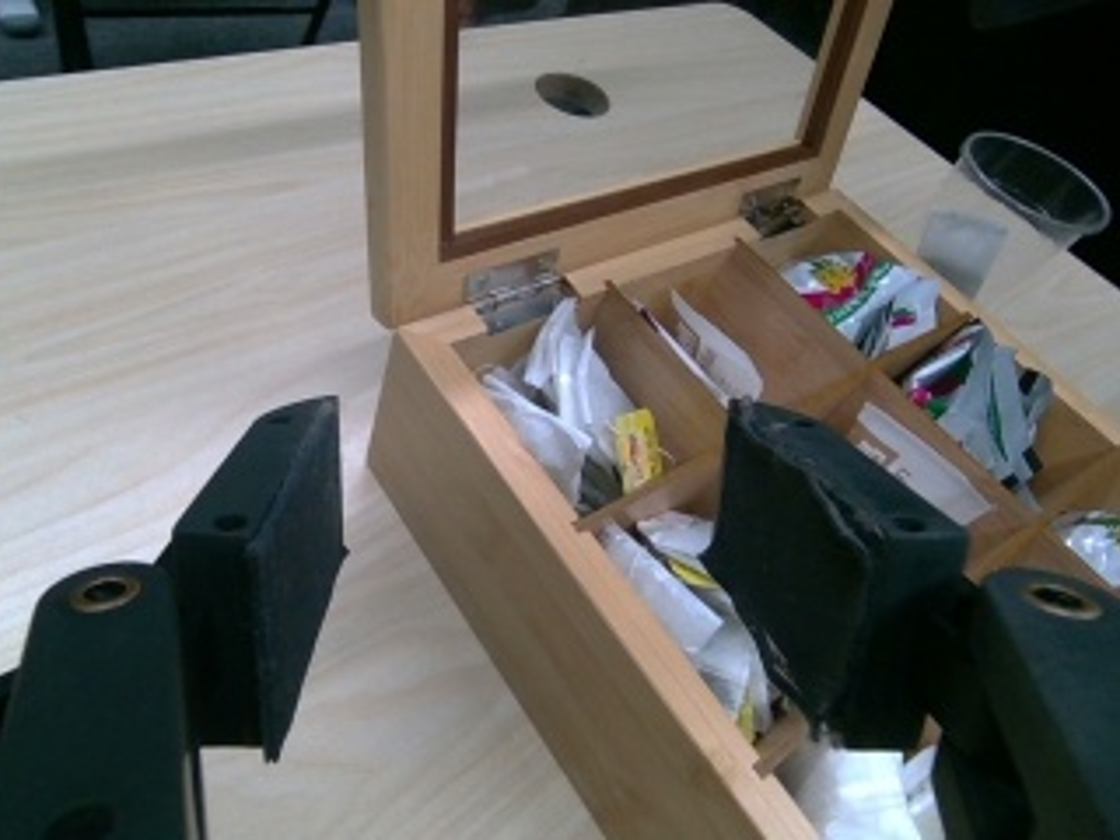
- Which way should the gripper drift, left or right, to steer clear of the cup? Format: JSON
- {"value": "left"}
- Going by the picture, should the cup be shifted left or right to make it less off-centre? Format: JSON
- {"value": "left"}
